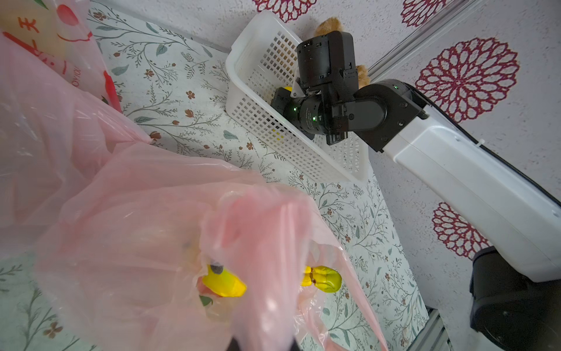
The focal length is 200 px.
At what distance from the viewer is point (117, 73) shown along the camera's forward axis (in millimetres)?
303

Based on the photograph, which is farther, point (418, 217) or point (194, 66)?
point (418, 217)

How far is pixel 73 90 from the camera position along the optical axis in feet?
0.567

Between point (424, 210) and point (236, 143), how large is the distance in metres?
0.626

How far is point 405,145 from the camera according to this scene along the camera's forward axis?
21.1cm

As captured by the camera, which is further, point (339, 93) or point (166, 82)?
point (166, 82)

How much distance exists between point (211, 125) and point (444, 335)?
0.842 m

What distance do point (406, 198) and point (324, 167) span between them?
0.451m

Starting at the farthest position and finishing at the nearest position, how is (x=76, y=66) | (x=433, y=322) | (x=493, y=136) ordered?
(x=433, y=322), (x=493, y=136), (x=76, y=66)

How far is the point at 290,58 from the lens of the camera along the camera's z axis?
478mm

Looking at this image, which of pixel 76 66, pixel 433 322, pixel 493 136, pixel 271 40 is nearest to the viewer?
pixel 76 66

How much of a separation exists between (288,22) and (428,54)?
0.462m

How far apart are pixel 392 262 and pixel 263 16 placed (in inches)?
25.36

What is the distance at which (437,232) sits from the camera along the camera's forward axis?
59.3cm

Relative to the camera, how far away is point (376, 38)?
1.946 feet

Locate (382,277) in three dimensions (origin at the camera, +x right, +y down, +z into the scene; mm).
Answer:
(289, 242, 490)

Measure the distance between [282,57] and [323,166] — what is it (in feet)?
0.915

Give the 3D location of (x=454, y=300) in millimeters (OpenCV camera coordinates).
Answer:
(549, 347, 571)

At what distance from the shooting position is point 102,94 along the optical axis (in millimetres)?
239

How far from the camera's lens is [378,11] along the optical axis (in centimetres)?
51.5

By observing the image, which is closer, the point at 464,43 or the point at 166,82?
the point at 166,82

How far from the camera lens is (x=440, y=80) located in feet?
1.915

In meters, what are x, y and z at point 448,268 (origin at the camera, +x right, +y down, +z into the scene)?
(0.537, 0.260, 0.576)
